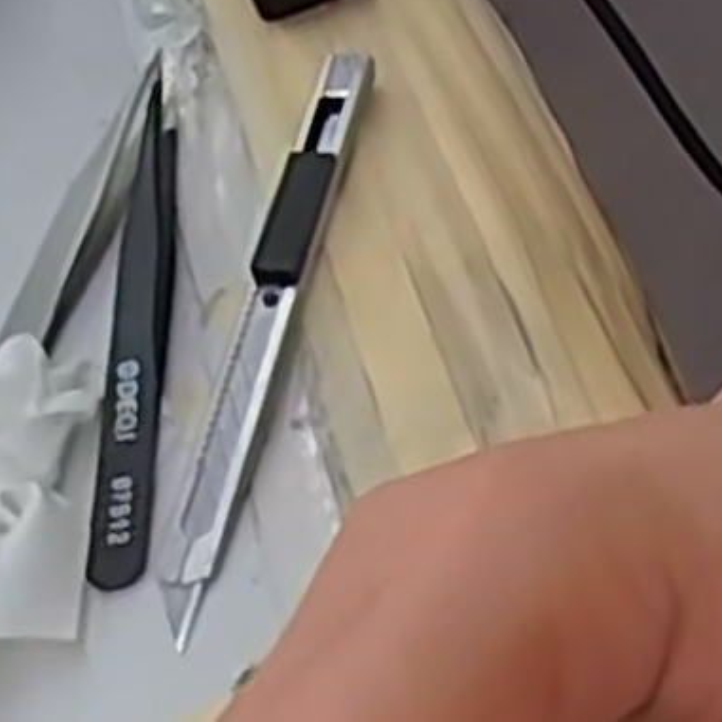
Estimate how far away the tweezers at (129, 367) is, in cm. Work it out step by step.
Edge pixels: (160, 82), (107, 590)
Physical span across the line of sight ~ 10.2 cm
Span in pixels = sqrt((160 - 107)**2 + (590 - 82)**2) = 511 px
Focal length ~ 1530 px
Depth = focal length * physical span / span in pixels = 1530 * 10.2 / 511 = 30.5 cm
